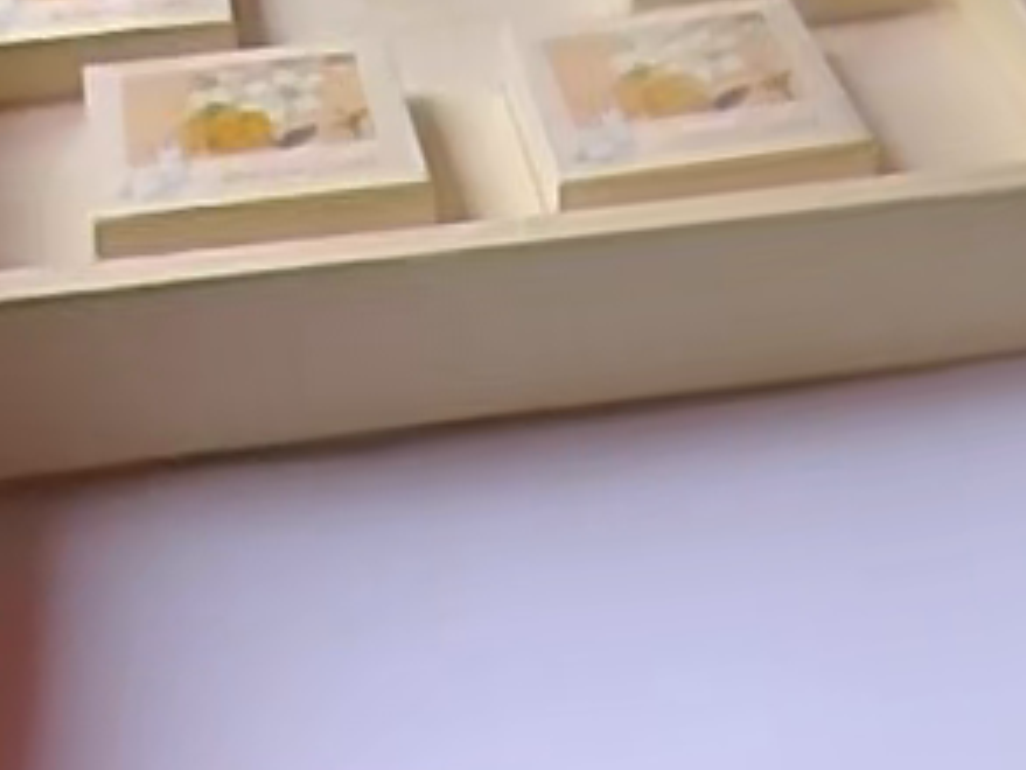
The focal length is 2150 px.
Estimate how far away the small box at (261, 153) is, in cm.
56.9
